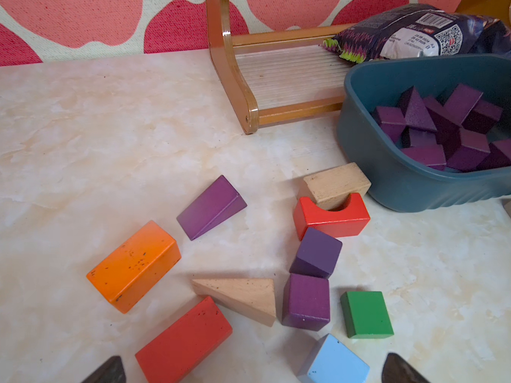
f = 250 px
How long is the wedge at [211, 206] in actual size? No need to be exact.
Answer: 6 centimeters
How wide is the wedge at [211, 206], for grasping purposes? No need to be exact.
Answer: 3 centimeters
What's the camera's distance to the wedge at [211, 206]? No need to be exact.
Answer: 23 centimeters
Determine the distance from the tabletop at [10, 156] to the wedge at [211, 206]. No need to be exact.
Answer: 23 centimeters
